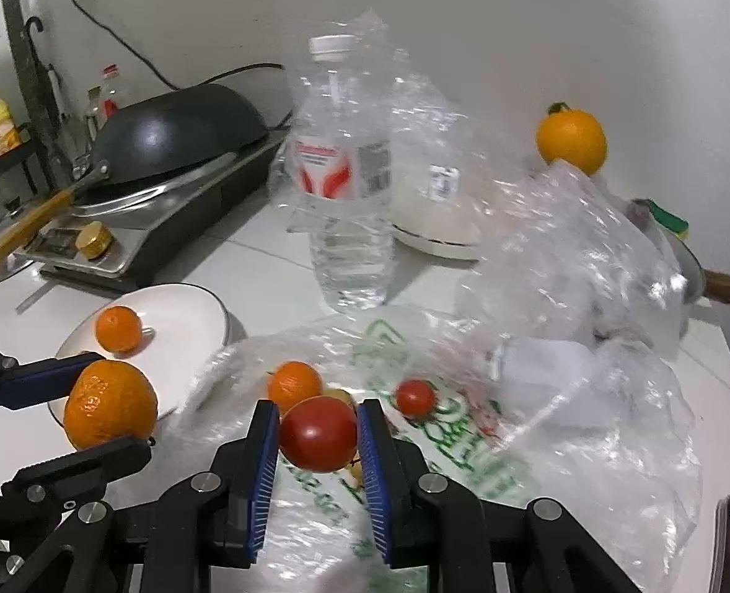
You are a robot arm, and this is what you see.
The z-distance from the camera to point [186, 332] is 313 mm.
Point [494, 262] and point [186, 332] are 260 mm apart.
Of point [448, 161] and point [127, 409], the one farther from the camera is point [448, 161].
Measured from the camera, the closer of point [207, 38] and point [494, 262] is point [494, 262].
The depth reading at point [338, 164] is 251 mm.
